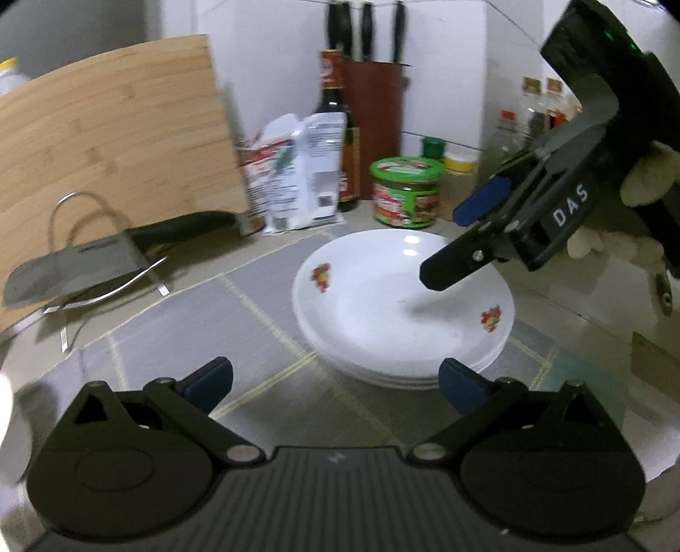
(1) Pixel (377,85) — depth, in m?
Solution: 0.399
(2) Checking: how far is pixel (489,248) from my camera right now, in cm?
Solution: 12.7
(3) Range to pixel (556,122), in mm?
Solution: 396
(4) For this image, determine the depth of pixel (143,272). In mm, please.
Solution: 290
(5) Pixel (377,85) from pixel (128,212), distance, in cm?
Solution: 37.4
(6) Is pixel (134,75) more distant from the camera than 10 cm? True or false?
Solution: True.
